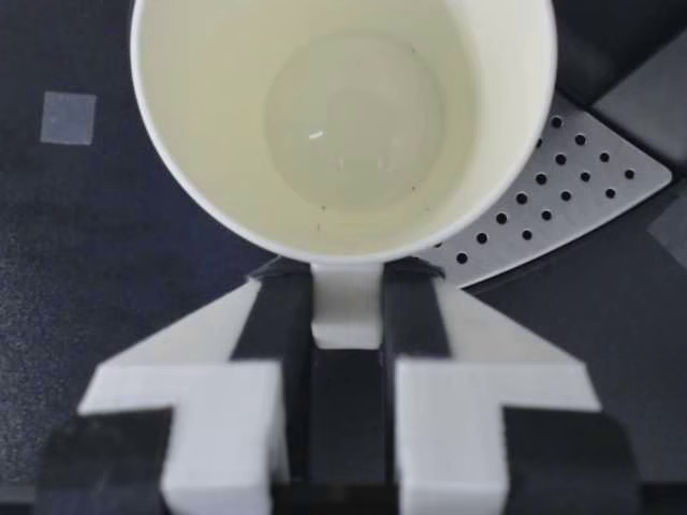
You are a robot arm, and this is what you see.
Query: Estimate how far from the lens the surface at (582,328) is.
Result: ~242mm
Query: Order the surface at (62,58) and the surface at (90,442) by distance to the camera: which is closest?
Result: The surface at (90,442)
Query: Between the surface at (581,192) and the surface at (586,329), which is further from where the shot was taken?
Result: The surface at (586,329)
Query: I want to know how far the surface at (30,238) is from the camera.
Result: ~247mm
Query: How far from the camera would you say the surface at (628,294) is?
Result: ~242mm
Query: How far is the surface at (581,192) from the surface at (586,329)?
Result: ~57mm
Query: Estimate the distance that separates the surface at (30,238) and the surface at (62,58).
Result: ~66mm
